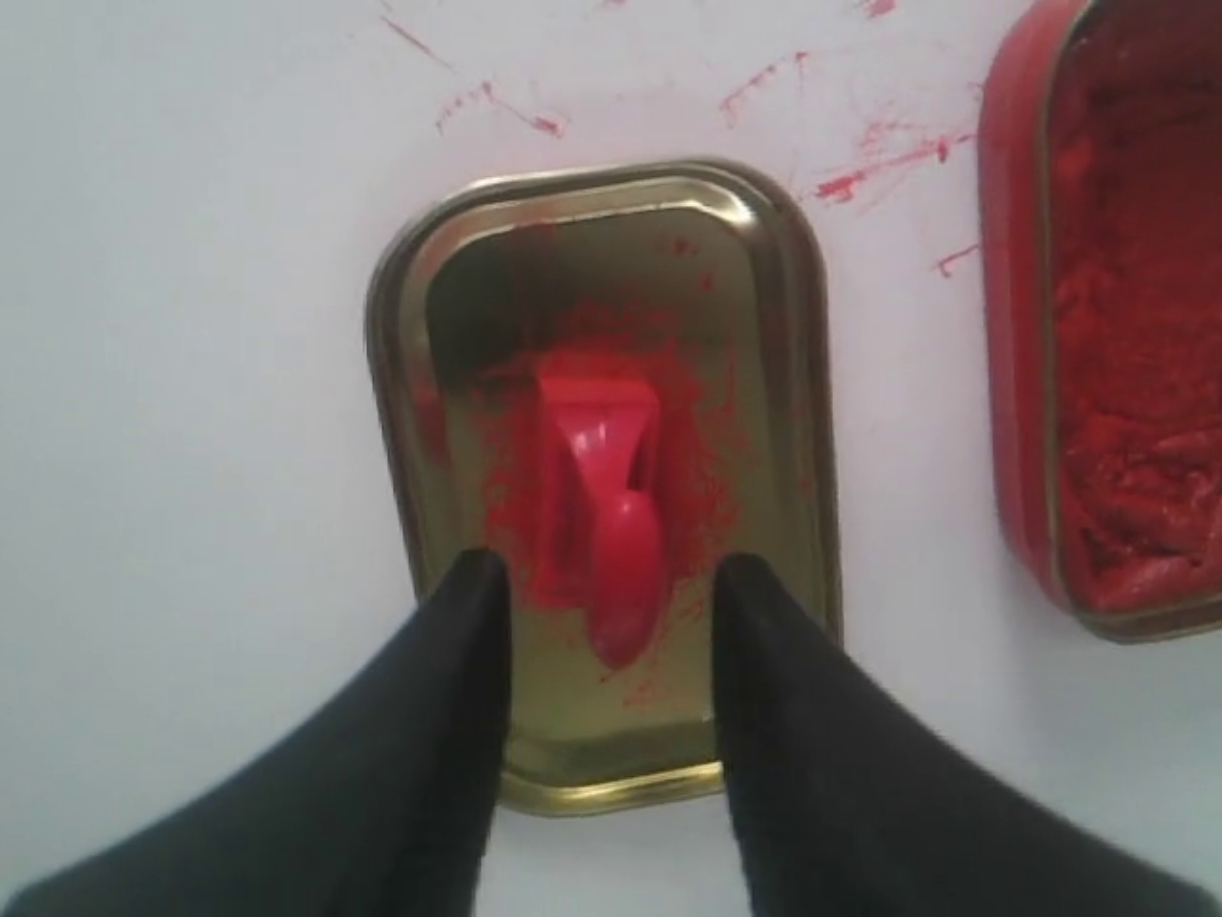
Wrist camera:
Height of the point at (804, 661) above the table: 10.8 cm
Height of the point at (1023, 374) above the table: 1.5 cm
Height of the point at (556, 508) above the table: 1.9 cm
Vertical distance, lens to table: 18.4 cm
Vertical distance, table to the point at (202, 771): 0.0 cm
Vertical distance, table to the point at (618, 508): 5.1 cm
